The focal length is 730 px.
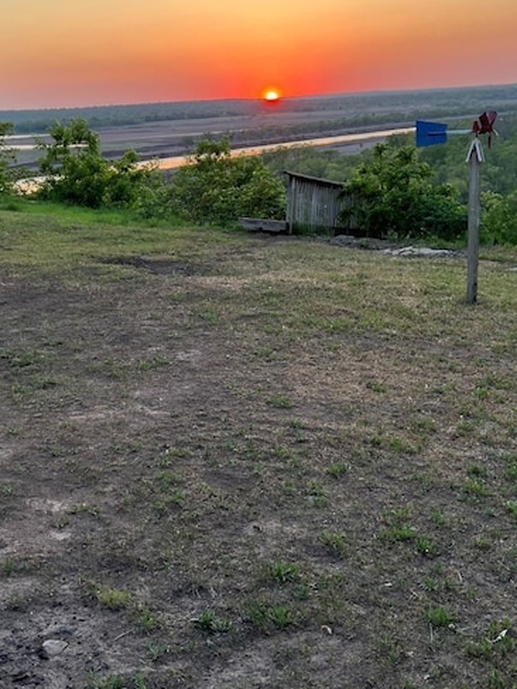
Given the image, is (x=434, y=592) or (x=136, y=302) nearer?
(x=434, y=592)

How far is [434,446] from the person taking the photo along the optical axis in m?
3.81

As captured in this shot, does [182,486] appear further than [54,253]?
No

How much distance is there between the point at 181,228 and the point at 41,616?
10.2 metres

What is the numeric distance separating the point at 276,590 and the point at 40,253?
24.6ft

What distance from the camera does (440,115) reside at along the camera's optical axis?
71303 mm

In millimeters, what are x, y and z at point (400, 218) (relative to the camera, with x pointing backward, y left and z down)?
(-11465, -2175, -1941)

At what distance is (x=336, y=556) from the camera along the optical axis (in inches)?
111

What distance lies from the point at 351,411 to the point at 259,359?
3.57ft

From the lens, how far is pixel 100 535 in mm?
2915

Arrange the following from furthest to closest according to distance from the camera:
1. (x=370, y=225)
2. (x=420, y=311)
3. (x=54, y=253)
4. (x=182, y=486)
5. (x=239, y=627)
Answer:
1. (x=370, y=225)
2. (x=54, y=253)
3. (x=420, y=311)
4. (x=182, y=486)
5. (x=239, y=627)

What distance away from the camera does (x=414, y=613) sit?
251 centimetres

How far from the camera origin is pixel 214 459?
3.61 m

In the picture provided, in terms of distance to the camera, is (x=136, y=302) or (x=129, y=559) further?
(x=136, y=302)

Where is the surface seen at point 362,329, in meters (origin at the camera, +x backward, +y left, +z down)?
(-5.93, -0.83, -0.12)

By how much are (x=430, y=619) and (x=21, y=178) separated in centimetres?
1814

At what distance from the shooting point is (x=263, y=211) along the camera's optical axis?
12521 millimetres

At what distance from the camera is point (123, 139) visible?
45854 millimetres

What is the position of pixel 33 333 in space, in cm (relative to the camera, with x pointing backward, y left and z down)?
(-573, 179, -8)

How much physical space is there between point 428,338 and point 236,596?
3567 millimetres

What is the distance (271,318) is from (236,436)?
2490 millimetres

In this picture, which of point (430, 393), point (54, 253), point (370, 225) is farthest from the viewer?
point (370, 225)

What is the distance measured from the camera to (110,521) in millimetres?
3025
